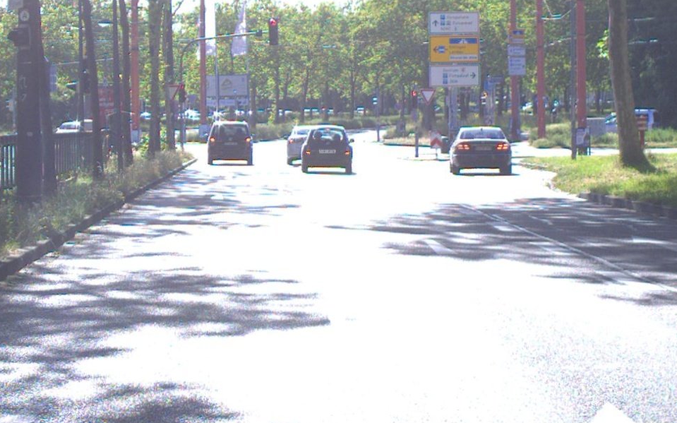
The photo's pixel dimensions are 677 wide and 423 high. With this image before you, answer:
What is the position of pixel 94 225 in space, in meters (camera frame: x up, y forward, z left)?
(-0.18, 31.58, 3.19)

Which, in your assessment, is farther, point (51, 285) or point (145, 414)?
point (51, 285)

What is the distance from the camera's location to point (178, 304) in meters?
19.9

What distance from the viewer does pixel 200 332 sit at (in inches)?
674

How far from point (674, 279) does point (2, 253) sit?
6415 mm

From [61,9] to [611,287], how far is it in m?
19.6

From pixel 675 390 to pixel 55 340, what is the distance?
4.60 meters

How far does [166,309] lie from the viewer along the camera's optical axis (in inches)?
757

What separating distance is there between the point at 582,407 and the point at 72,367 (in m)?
3.33

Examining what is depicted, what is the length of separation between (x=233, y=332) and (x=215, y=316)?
1.31 m

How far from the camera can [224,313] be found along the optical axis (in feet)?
62.1

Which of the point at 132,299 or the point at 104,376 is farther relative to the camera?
the point at 132,299

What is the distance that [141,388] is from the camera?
1342 cm

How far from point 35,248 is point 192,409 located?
1256 centimetres

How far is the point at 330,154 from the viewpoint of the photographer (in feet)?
255

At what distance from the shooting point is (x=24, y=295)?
20.6m

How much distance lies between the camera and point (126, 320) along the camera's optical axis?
18.2 metres

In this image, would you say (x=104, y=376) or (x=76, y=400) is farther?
(x=104, y=376)

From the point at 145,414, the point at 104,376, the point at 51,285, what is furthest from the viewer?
the point at 51,285

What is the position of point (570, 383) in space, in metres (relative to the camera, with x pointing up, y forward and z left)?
(-0.99, 14.11, -1.34)

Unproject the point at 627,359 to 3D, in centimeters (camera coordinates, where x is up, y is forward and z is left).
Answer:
(-94, 1561, -185)

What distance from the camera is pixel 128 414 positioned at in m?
12.3

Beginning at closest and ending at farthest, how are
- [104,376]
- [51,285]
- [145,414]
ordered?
[145,414] < [104,376] < [51,285]
